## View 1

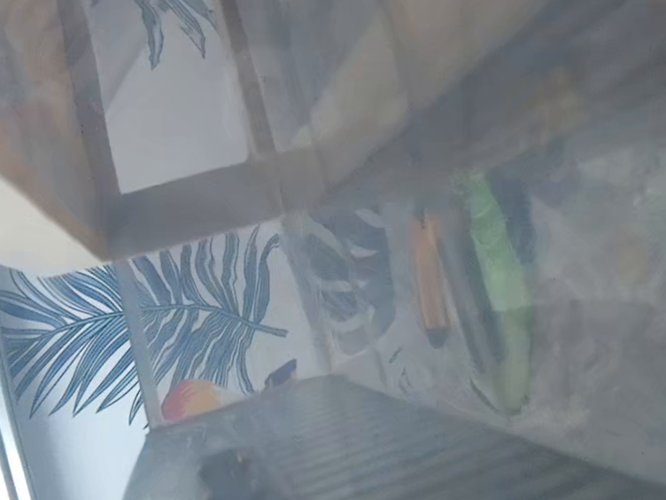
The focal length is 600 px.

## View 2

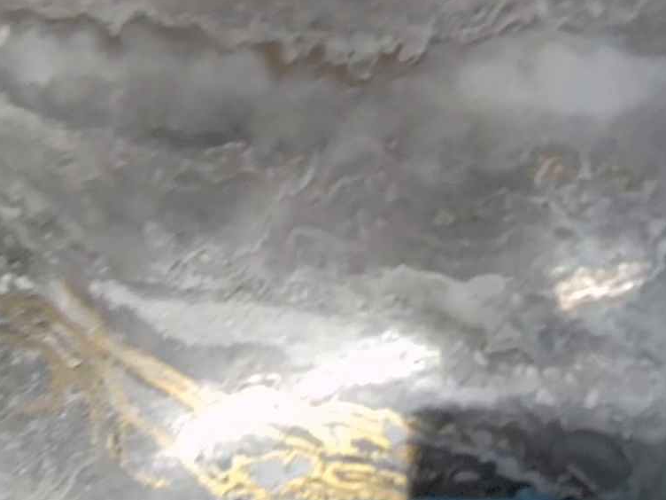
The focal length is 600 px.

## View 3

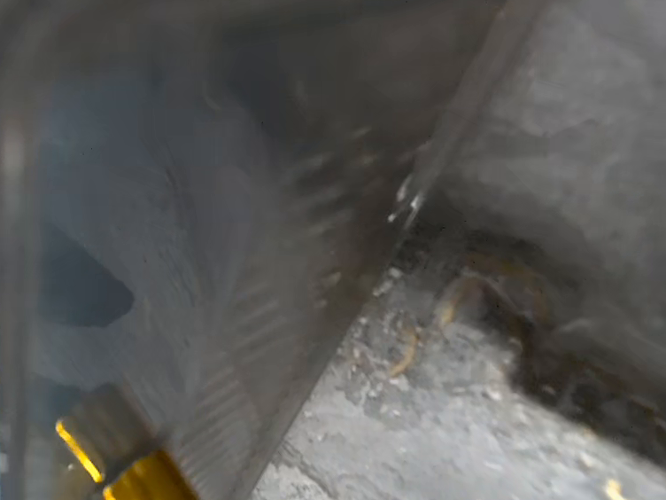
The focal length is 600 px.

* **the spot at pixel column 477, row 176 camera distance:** 97 mm
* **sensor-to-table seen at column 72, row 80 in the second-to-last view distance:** 110 mm
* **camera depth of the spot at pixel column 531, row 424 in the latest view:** 105 mm
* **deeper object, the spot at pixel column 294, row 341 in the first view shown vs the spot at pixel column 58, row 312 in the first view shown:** The spot at pixel column 58, row 312 in the first view shown
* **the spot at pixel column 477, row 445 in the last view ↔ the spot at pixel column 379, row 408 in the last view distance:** 22 mm
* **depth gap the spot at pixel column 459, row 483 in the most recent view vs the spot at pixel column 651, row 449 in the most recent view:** 26 mm
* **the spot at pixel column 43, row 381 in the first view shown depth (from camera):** 519 mm
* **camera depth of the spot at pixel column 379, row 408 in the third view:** 127 mm
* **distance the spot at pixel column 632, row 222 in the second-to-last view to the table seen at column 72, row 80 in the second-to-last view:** 105 mm
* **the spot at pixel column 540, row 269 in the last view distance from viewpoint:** 95 mm
